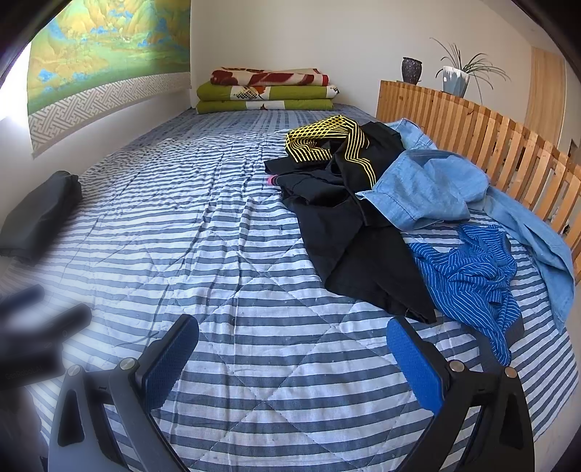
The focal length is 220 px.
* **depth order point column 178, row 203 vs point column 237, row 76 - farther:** Point column 237, row 76
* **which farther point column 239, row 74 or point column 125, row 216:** Point column 239, row 74
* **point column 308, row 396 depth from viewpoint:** 0.16 m
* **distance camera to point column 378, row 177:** 0.36 m
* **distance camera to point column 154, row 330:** 0.20 m
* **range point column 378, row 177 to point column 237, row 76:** 1.25 m
